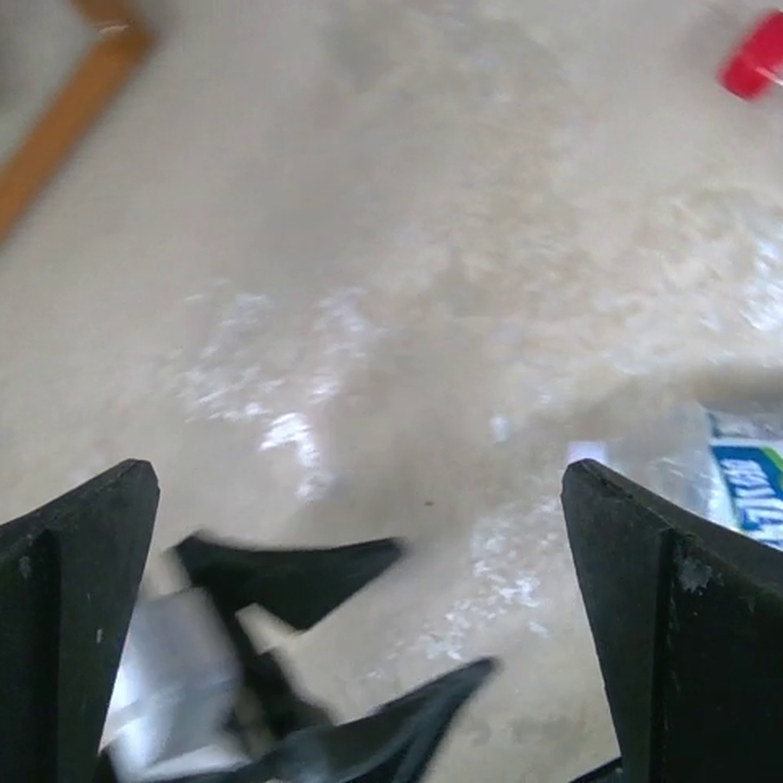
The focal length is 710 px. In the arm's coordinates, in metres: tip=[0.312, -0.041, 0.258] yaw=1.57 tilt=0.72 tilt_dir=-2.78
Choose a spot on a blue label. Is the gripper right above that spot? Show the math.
Blue label: at (782, 514)
Where the gripper would land: (497, 330)
Error right in the picture ≈ 0.132 m
Error up in the picture ≈ -0.068 m
Picture right, in the arm's axes = (cos(yaw), sin(yaw)) = (cos(1.57), sin(1.57)) = (0.001, 1.000)
Picture up, in the arm's axes = (-sin(yaw), cos(yaw)) = (-1.000, 0.001)
Move = error right × picture right + error up × picture up = 0.132 × (0.001, 1.000) + (-0.068) × (-1.000, 0.001) = (0.068, 0.132) m
New position = tip + move = (0.312, -0.041) + (0.068, 0.132) = (0.380, 0.091) m
Distance to move = √(0.068² + 0.132²) = 0.148 m
Lined up (within 0.02 m)? 0.148 ≥ 0.02, so no
